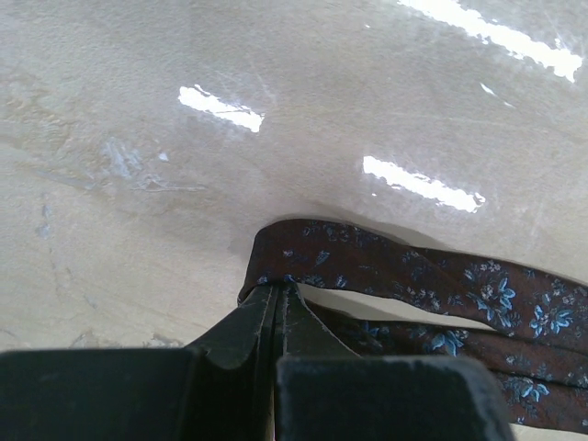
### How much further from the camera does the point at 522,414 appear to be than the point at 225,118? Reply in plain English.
About 38 mm further away.

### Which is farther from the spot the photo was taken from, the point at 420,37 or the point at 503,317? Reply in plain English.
Looks like the point at 503,317.

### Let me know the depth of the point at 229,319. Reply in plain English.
Estimated at 97 mm.

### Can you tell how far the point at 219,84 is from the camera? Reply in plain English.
Estimated at 126 mm.

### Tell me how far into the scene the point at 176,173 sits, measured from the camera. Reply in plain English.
That's 144 mm.

